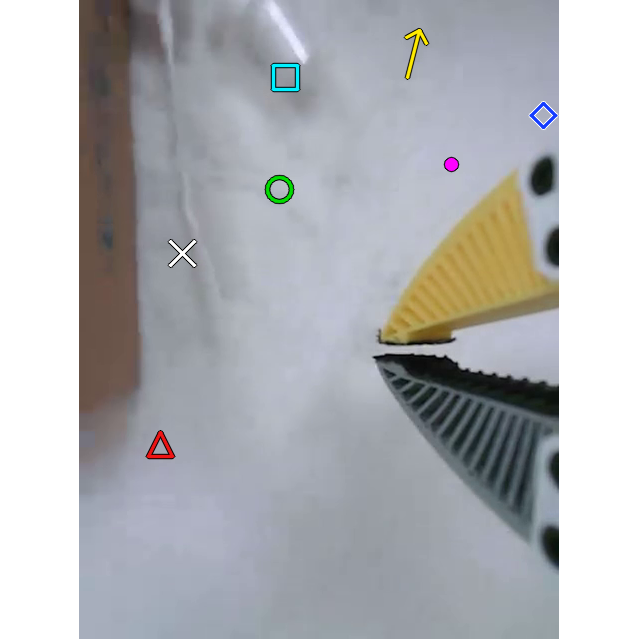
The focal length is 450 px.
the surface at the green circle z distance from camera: 0.18 m
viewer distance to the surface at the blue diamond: 0.18 m
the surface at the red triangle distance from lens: 0.19 m
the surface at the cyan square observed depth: 0.18 m
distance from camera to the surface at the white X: 0.18 m
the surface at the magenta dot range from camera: 0.18 m
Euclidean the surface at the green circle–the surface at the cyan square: 0.04 m
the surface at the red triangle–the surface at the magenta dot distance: 0.17 m
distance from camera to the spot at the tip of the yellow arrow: 0.18 m
